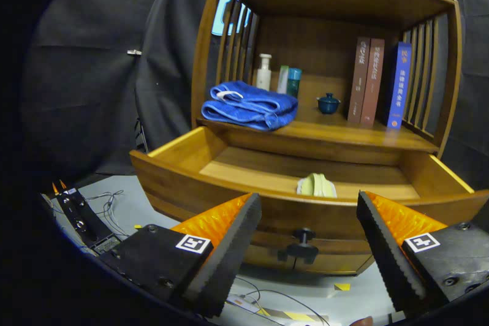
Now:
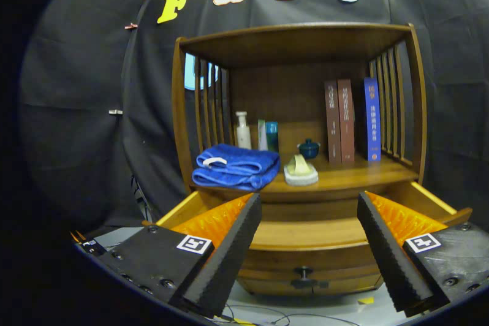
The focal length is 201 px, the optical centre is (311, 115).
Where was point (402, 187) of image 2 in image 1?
[419, 158]
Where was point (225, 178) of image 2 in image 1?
[237, 113]
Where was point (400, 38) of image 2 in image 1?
[442, 11]
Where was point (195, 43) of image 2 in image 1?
out of view
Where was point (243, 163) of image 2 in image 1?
[260, 100]
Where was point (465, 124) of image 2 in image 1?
[483, 117]
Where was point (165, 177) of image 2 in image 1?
[172, 122]
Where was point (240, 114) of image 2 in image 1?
[264, 56]
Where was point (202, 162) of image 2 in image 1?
[216, 94]
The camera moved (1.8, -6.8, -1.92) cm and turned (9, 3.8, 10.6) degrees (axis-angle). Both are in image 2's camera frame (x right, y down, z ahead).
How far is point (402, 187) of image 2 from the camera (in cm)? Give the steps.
In image 1: (419, 158)
Lens distortion: too large to triangulate
Depth ≈ 40.8 cm
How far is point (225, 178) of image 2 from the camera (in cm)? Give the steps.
In image 1: (237, 113)
Lens distortion: too large to triangulate
Depth ≈ 37.3 cm
